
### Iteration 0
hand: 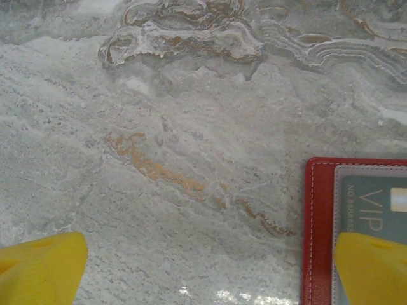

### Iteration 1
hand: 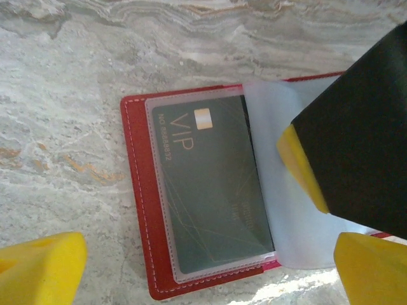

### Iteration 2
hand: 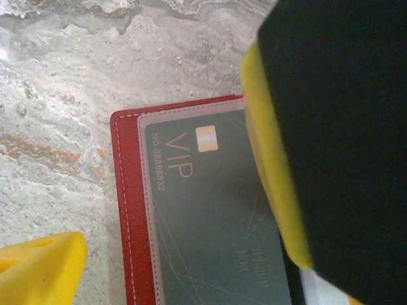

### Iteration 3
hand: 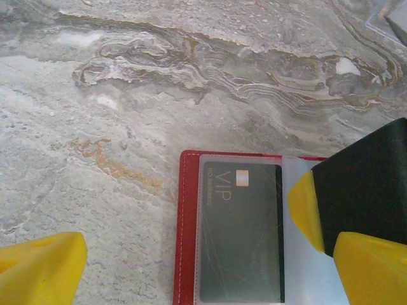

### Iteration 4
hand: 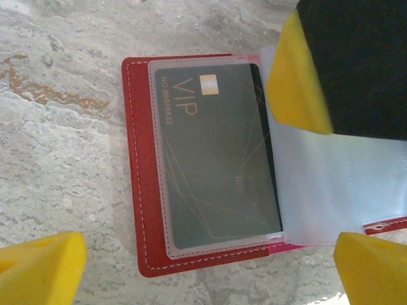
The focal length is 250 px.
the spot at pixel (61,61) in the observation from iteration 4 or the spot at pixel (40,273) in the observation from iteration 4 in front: the spot at pixel (40,273) in the observation from iteration 4
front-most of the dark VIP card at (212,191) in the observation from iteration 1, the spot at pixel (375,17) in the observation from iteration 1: the dark VIP card at (212,191) in the observation from iteration 1
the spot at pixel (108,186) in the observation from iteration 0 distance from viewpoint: 0.16 meters
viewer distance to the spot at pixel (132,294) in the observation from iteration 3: 0.15 meters
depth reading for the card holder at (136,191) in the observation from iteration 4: 0.12 meters
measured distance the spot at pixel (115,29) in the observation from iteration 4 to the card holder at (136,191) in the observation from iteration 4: 0.09 meters
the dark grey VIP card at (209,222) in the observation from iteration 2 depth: 0.10 meters
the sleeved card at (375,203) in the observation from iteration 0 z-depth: 0.12 meters
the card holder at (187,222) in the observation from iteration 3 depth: 0.17 meters
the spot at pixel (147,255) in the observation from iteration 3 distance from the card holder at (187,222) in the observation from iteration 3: 0.03 meters
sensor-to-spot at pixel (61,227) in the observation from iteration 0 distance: 0.16 meters
